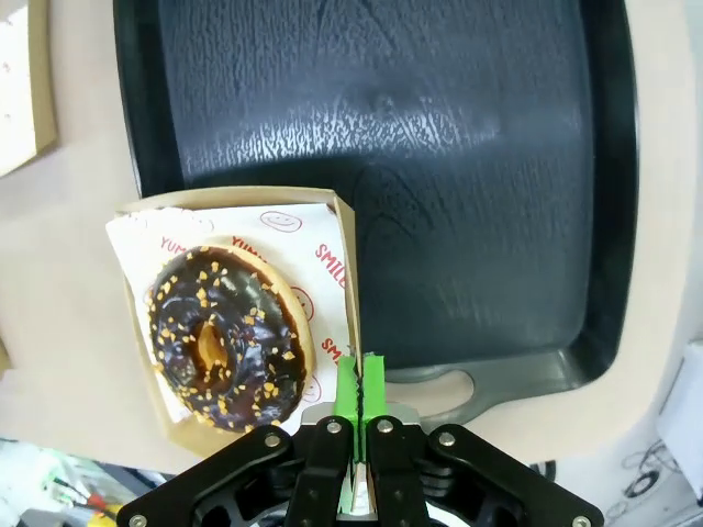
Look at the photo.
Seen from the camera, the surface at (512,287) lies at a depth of 240 millimeters.
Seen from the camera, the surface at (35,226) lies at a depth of 250 millimeters.
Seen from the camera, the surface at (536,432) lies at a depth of 292 millimeters.
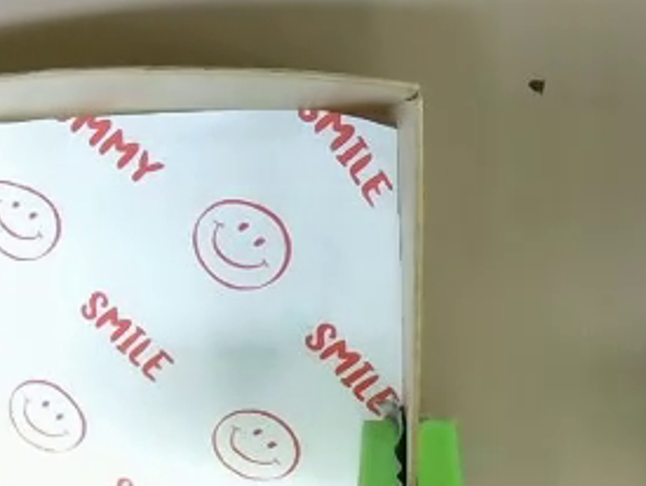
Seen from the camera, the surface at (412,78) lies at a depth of 137 millimeters.
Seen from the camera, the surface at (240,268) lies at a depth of 154 millimeters.
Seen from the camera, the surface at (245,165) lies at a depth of 146 millimeters.
